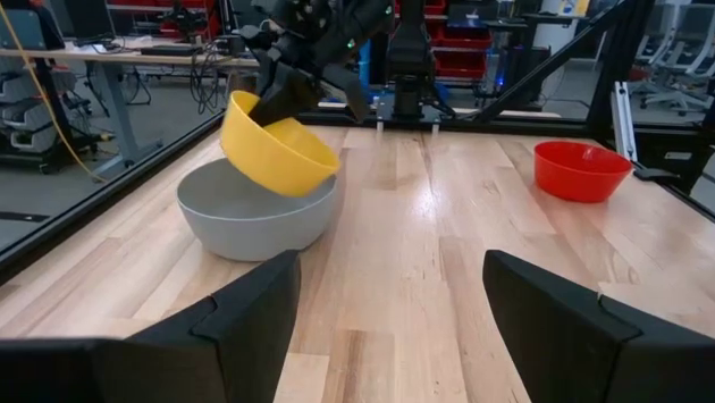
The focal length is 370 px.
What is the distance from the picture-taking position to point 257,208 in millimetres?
431

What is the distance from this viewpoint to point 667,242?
39.8cm

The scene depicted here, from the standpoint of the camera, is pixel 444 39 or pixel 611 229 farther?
pixel 444 39

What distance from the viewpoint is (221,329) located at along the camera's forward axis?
62 mm

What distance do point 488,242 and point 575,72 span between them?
4.278 m

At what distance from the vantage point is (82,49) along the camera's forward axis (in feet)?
6.921

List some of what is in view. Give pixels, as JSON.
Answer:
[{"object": "grey bowl", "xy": [257, 219]}, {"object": "yellow bowl", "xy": [279, 141]}]

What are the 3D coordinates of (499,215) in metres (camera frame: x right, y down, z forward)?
(0.172, 0.016, 0.441)

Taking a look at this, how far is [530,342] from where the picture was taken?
82 mm

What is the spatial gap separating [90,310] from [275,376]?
0.933ft

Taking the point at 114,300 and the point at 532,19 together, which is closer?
the point at 114,300

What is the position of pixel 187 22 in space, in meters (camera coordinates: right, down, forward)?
(-1.157, -1.223, 2.506)

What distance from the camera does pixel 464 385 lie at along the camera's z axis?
24.1 cm

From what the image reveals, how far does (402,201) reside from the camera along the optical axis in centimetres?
46.4

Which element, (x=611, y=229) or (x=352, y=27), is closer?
(x=352, y=27)

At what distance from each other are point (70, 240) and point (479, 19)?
384.0 centimetres

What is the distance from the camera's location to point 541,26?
3405mm

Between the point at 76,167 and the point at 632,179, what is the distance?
9.944 feet
